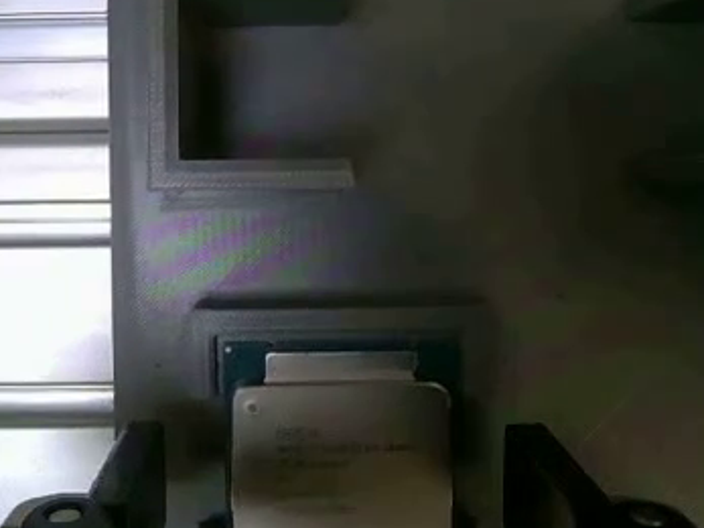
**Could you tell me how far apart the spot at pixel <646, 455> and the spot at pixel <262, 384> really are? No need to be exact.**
Just about 0.08 metres.

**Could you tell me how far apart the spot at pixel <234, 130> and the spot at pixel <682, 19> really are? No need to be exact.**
Just about 0.09 metres.

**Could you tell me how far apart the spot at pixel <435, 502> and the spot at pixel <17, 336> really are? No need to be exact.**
Just about 0.09 metres.

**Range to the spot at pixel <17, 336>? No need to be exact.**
Around 0.17 metres.

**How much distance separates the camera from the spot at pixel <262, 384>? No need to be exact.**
0.15 metres, roughly.

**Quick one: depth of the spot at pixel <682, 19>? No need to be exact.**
I'd estimate 0.16 metres.

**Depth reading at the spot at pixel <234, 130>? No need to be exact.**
The camera is 0.16 metres from the spot at pixel <234, 130>.

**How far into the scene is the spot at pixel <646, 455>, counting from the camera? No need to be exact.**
Around 0.18 metres.

